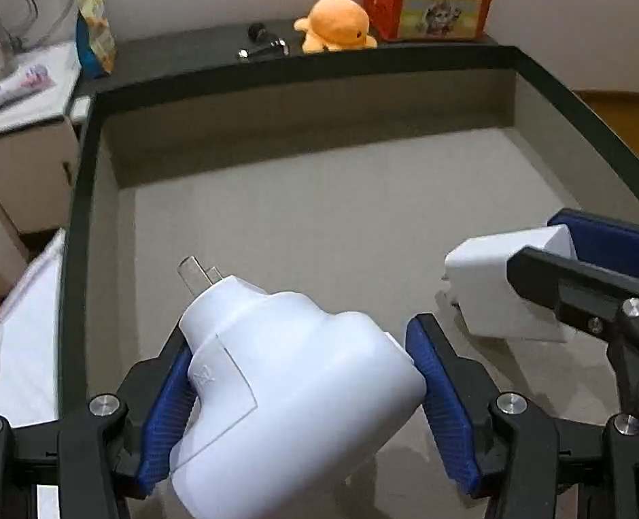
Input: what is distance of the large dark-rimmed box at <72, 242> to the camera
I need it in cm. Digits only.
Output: 13.8
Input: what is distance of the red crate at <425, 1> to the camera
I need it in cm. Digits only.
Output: 91.7
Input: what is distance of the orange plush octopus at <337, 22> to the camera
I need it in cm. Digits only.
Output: 84.6
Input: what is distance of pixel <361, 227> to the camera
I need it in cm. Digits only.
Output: 21.6
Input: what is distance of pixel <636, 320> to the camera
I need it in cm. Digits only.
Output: 8.3
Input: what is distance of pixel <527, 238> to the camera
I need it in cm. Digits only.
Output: 13.5
